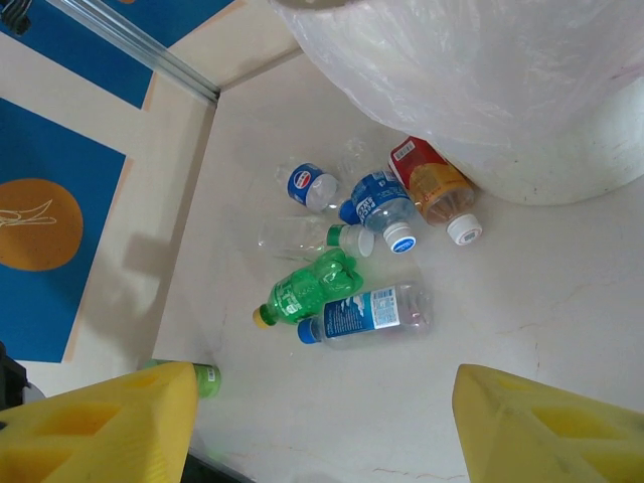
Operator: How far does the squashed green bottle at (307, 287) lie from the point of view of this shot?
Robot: From the lens, the squashed green bottle at (307, 287) is about 475 mm away.
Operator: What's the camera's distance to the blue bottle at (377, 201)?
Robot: The camera is separated from the blue bottle at (377, 201) by 438 mm.
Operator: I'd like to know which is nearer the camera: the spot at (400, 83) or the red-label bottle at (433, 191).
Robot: Of the red-label bottle at (433, 191) and the spot at (400, 83), the one nearer the lens is the spot at (400, 83).
